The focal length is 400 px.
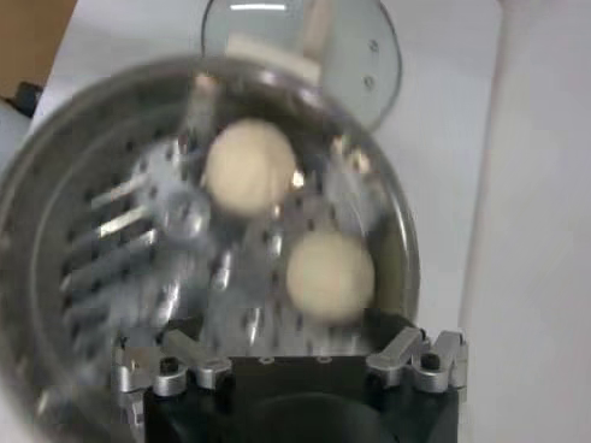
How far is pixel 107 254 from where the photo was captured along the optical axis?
312mm

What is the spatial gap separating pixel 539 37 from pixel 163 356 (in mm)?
722

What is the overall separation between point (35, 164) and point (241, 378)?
0.698 ft

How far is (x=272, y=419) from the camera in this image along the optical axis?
0.414 ft

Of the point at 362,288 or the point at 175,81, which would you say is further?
the point at 362,288

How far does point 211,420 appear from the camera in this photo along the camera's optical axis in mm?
127

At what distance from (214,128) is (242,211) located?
8.2 centimetres

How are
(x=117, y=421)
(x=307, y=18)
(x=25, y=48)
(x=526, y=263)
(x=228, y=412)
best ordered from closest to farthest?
(x=228, y=412) < (x=117, y=421) < (x=307, y=18) < (x=526, y=263) < (x=25, y=48)

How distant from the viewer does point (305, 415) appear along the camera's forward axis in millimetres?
127

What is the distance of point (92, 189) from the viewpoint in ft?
1.037

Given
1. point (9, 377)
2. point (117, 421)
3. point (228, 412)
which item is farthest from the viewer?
point (117, 421)

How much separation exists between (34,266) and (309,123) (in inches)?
9.61

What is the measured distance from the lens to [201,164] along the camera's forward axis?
34.3 centimetres

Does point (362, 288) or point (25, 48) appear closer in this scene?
point (362, 288)

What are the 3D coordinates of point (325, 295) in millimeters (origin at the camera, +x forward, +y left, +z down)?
(320, -24, 59)

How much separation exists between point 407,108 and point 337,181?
0.932ft

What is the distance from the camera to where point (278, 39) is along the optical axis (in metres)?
0.543

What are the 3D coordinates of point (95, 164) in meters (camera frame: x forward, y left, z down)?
(0.319, 0.166, -0.048)

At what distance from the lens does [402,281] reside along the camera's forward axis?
1.028 feet

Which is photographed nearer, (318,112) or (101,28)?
(318,112)

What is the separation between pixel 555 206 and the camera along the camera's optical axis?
23.75 inches

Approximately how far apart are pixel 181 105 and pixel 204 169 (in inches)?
2.20

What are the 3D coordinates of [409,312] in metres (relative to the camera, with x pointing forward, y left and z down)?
(0.306, -0.086, 0.069)
